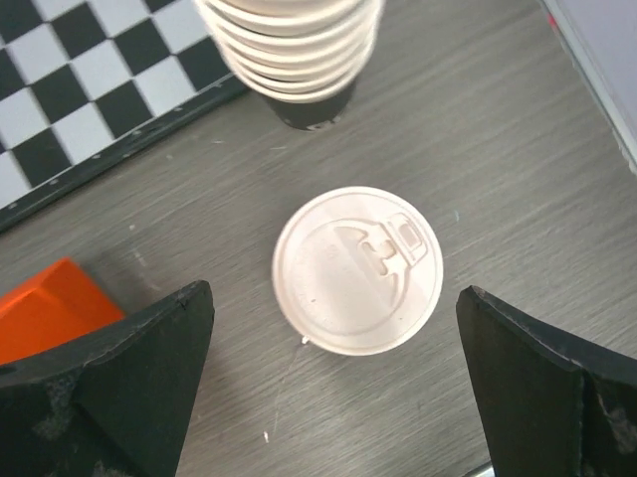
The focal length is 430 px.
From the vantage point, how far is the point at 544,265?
1.065ft

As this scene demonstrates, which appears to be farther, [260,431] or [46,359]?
[260,431]

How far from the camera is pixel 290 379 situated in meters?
0.331

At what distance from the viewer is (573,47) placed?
1.109ft

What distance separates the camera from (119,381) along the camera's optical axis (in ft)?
0.294

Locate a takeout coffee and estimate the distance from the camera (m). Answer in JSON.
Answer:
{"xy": [356, 269], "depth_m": 0.215}

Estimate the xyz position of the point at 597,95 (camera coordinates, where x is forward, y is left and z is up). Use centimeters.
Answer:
(33.4, -22.6, 11.6)

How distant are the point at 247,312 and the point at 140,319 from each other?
0.228m

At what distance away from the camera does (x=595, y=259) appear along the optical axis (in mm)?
322

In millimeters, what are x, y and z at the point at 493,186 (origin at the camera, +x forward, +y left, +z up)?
(331, -138, 41)

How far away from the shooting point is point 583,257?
1.060 feet

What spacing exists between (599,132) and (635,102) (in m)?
0.039

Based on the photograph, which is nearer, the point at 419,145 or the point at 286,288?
the point at 286,288

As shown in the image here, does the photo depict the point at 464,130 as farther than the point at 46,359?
Yes

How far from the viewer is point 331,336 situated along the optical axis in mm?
218

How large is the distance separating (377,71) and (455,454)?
1.003 feet

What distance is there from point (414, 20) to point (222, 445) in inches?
14.49

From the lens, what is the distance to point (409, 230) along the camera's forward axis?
21.4cm
